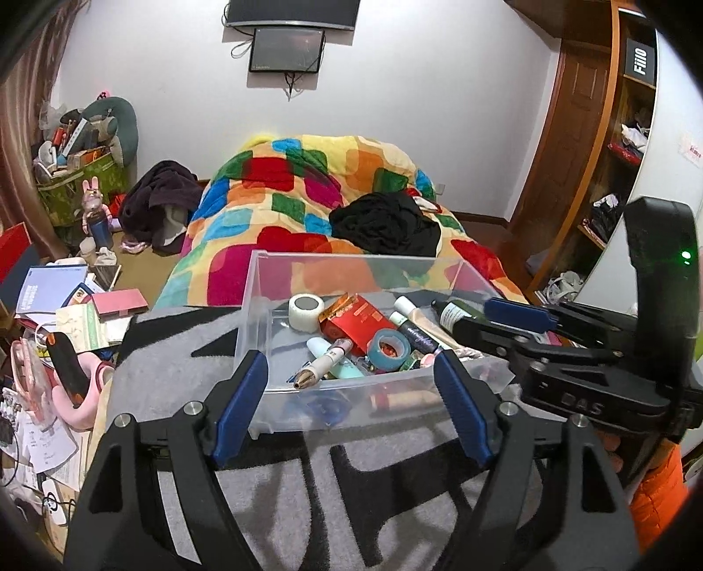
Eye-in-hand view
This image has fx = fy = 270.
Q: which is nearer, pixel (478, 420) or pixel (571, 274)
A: Pixel (478, 420).
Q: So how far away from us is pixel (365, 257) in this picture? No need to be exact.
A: Approximately 29cm.
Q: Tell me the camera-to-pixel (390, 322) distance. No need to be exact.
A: Approximately 30cm.
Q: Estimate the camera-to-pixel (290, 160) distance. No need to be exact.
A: Approximately 76cm.
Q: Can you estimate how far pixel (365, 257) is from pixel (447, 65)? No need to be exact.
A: Approximately 186cm.
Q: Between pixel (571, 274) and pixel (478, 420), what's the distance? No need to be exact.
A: Approximately 179cm.
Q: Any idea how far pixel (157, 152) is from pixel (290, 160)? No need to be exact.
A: Approximately 123cm.
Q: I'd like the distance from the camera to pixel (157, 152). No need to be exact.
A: Approximately 123cm.
